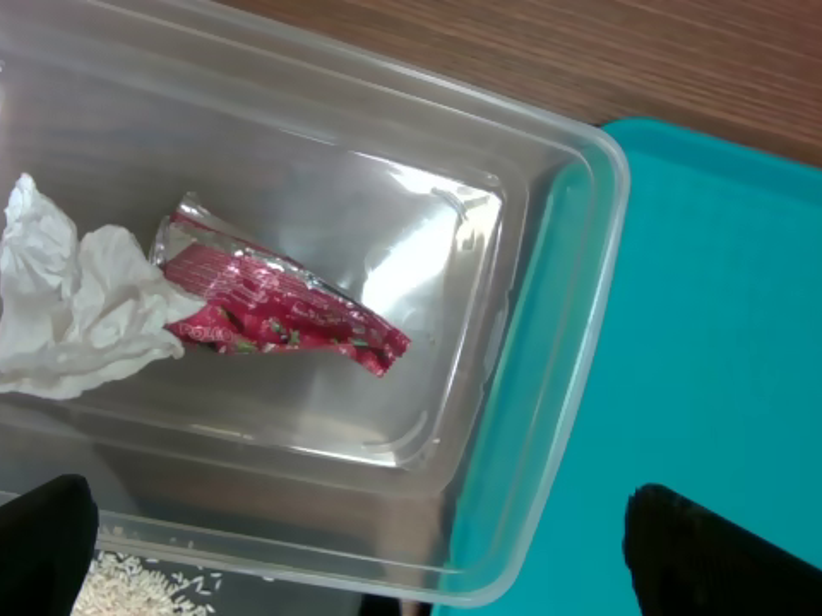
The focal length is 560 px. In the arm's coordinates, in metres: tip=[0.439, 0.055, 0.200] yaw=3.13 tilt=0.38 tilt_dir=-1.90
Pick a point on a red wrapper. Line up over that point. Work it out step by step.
Red wrapper: at (276, 310)
Going straight down, the gripper lands at: (315, 347)
Gap right in the picture ≈ -0.018 m
Gap up in the picture ≈ 0.018 m
Picture right, in the arm's axes = (cos(yaw), sin(yaw)) = (cos(3.13), sin(3.13)) = (-1.000, 0.012)
Picture up, in the arm's axes = (-sin(yaw), cos(yaw)) = (-0.012, -1.000)
Move = gap right × picture right + gap up × picture up = -0.018 × (-1.000, 0.012) + 0.018 × (-0.012, -1.000) = (0.018, -0.018) m
Goal = tip + move = (0.439, 0.055) + (0.018, -0.018) = (0.457, 0.037) m
Distance to move = √(0.018² + (-0.018)²) = 0.025 m
Lined up before moving (within 0.02 m)? 0.025 ≥ 0.02, so no
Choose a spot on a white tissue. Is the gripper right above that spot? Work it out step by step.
White tissue: at (93, 302)
Going straight down, the gripper lands at: (315, 347)
Gap right in the picture ≈ -0.096 m
Gap up in the picture ≈ 0.023 m
Picture right, in the arm's axes = (cos(yaw), sin(yaw)) = (cos(3.13), sin(3.13)) = (-1.000, 0.012)
Picture up, in the arm's axes = (-sin(yaw), cos(yaw)) = (-0.012, -1.000)
Move = gap right × picture right + gap up × picture up = -0.096 × (-1.000, 0.012) + 0.023 × (-0.012, -1.000) = (0.096, -0.024) m
Goal = tip + move = (0.439, 0.055) + (0.096, -0.024) = (0.535, 0.031) m
Distance to move = √(0.096² + (-0.024)²) = 0.099 m
Lined up (within 0.02 m)? 0.099 ≥ 0.02, so no
